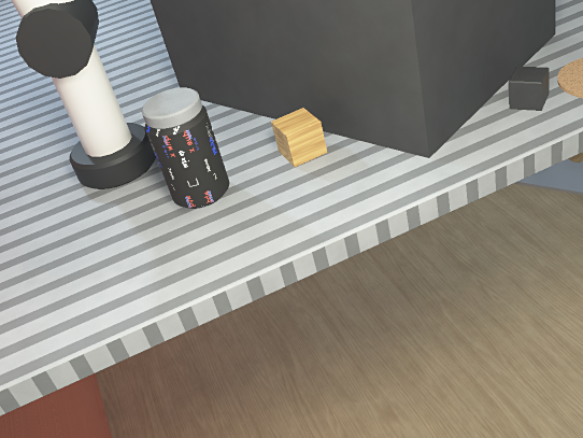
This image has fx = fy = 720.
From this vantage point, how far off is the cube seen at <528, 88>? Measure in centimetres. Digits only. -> 77.7
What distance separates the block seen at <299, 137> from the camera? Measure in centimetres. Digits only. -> 78.6
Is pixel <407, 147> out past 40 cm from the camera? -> Yes
